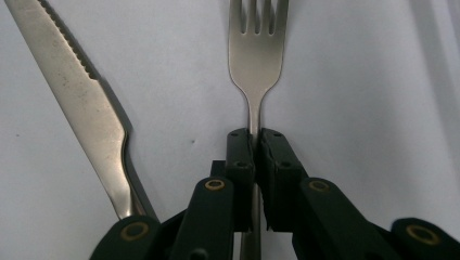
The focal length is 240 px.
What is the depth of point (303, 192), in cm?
6.6
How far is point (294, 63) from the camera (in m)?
0.101
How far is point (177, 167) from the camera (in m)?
0.106
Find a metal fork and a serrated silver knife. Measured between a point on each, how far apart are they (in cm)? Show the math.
Metal fork: pixel (256, 43), depth ~ 8.2 cm
Serrated silver knife: pixel (80, 90), depth ~ 9.9 cm
Gap in the image plane ~ 7.4 cm
Depth gap = 9.9 - 8.2 = 1.7 cm
Distance = sqrt(gap in the image plane**2 + depth gap**2) = sqrt(7.4**2 + 1.7**2) = 7.6 cm
